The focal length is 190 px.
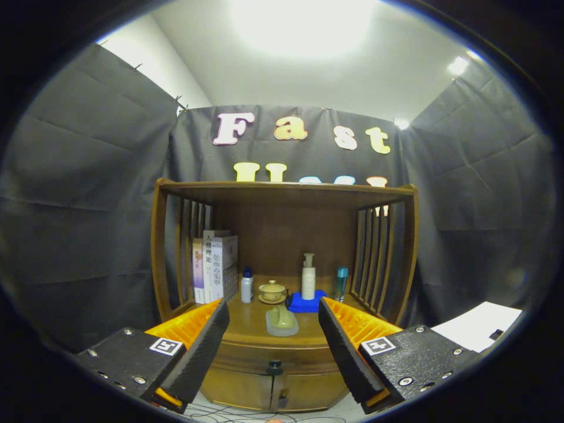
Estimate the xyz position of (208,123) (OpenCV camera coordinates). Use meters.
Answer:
(-0.518, -0.737, 1.186)

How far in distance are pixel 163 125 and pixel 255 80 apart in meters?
1.598

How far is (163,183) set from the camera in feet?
1.158

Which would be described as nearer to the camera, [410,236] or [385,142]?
[410,236]

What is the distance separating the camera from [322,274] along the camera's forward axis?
657mm

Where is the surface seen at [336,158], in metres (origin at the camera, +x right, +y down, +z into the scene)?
(0.357, -0.396, 1.169)

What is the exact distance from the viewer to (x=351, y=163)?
1166 mm

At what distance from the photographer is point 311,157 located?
1.163 meters

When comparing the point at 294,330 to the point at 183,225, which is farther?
the point at 183,225

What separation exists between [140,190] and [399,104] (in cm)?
283.4

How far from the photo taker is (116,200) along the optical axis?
0.690 meters

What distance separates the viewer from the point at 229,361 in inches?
11.84

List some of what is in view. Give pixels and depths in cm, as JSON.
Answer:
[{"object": "countertop", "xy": [244, 320], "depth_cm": 42.5}, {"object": "cabinet", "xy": [279, 346], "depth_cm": 31.3}]

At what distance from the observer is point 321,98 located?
6.717 feet

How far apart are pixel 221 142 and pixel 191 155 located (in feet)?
0.728

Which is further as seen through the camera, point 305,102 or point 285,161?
point 305,102

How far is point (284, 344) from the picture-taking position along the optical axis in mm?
322

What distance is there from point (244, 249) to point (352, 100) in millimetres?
2423
